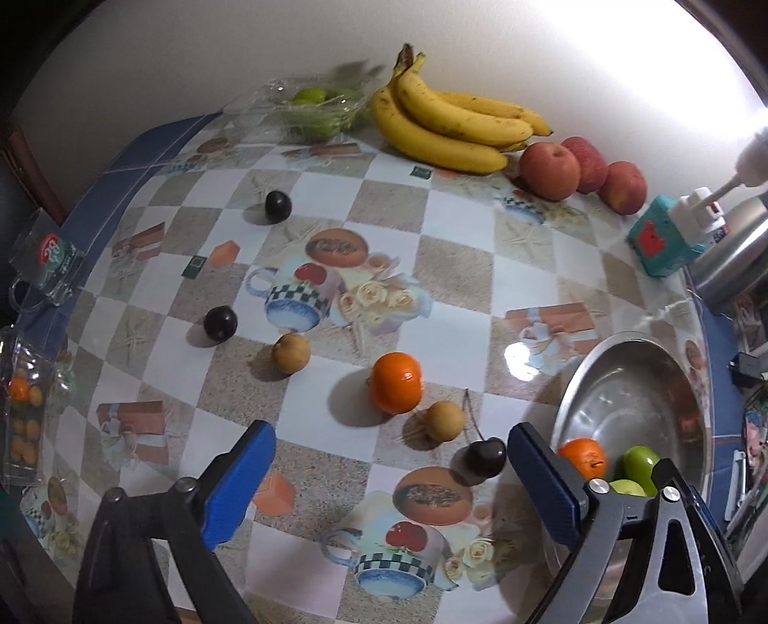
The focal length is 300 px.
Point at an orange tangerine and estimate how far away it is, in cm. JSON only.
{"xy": [396, 384], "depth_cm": 16.4}
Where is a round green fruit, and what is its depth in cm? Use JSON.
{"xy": [622, 486], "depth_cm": 14.4}
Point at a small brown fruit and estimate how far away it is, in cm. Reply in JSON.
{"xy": [292, 352], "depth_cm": 17.8}
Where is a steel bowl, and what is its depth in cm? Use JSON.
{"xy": [628, 395], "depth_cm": 20.1}
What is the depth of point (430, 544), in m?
0.155
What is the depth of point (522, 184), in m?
0.290
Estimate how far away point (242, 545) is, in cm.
14.5
